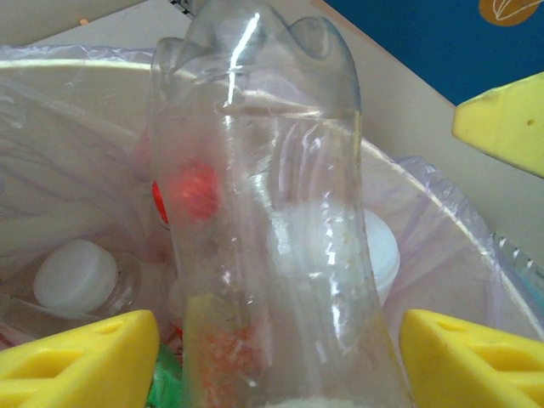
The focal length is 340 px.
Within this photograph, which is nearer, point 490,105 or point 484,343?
point 484,343

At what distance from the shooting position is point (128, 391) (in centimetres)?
7.8

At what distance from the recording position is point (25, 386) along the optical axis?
58 mm

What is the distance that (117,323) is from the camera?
83 mm

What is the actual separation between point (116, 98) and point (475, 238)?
0.15 m

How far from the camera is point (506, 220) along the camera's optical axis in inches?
21.77

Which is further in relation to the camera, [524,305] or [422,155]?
[422,155]

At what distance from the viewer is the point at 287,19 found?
0.55m

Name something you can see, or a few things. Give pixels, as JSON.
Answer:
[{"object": "clear bottle", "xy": [263, 170]}]

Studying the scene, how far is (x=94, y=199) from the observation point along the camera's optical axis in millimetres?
171

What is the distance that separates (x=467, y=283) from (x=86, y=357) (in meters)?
0.14

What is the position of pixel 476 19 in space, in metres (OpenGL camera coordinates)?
(0.255, 0.229, -0.413)

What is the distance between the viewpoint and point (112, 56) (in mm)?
120

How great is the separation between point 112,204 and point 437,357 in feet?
0.53

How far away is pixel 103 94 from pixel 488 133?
173 mm

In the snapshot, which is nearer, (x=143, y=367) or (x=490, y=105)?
(x=143, y=367)

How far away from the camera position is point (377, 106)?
1.822ft

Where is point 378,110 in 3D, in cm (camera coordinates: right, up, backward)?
(17.8, 15.5, -55.9)
